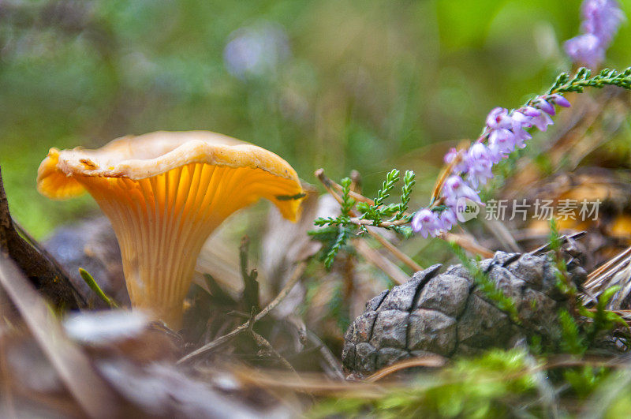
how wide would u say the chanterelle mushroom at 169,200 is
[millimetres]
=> 47 millimetres
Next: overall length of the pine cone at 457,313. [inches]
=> 1.5 inches
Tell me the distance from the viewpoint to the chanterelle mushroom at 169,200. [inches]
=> 4.0 inches
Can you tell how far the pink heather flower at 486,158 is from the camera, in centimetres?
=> 9.2 centimetres
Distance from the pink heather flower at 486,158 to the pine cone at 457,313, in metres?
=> 0.025 metres
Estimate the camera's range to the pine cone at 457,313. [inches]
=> 3.5 inches
